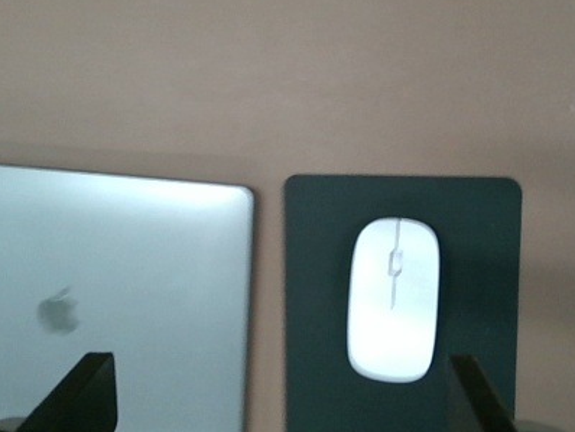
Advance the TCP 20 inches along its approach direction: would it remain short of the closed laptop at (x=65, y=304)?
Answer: No.
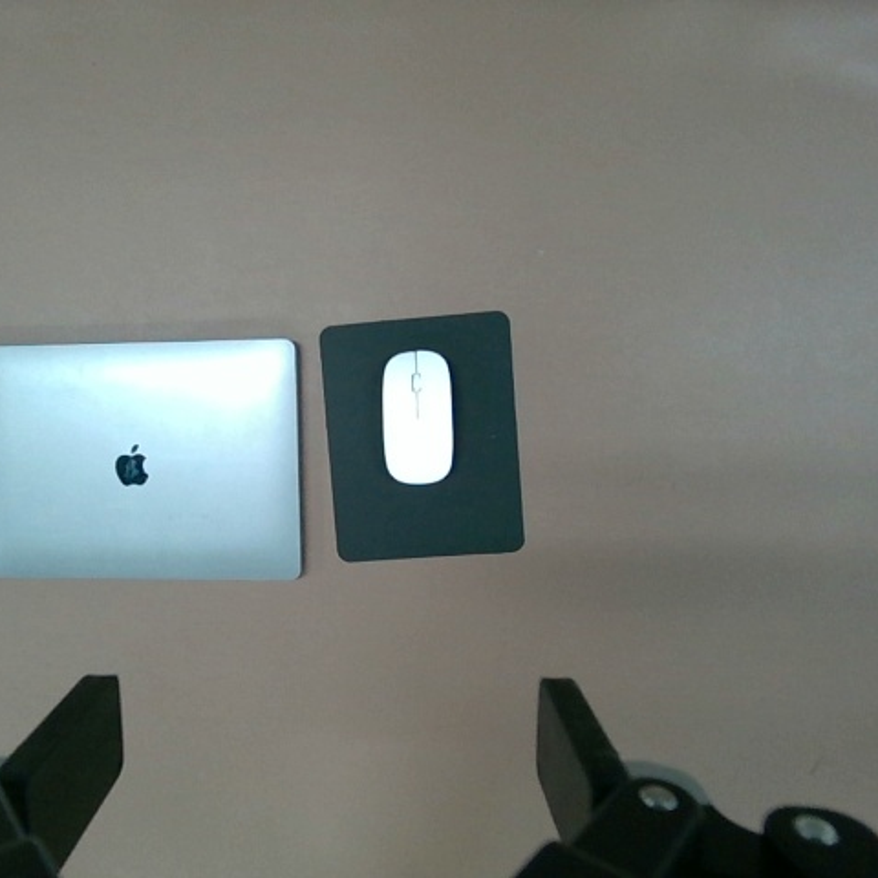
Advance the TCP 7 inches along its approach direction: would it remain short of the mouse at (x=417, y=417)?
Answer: Yes.
